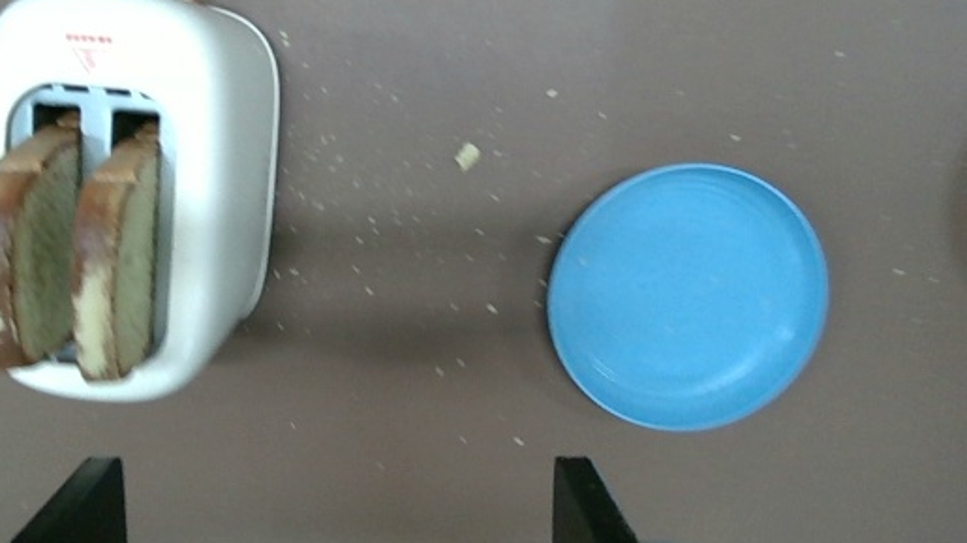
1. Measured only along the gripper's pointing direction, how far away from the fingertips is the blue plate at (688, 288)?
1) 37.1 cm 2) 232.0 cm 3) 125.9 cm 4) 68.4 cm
1
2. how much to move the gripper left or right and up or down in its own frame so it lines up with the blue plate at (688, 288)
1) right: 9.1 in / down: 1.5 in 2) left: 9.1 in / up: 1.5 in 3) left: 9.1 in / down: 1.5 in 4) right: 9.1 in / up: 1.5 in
1
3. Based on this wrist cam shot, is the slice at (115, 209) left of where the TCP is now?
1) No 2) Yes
2
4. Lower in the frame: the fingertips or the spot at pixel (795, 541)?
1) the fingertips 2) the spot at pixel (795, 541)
2
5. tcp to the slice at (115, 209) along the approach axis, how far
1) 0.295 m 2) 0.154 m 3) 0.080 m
2
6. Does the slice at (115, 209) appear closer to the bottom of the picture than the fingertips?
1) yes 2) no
2
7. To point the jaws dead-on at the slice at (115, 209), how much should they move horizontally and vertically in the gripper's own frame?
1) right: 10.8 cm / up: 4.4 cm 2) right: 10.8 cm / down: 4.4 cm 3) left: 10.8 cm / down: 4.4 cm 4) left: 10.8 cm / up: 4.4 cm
4
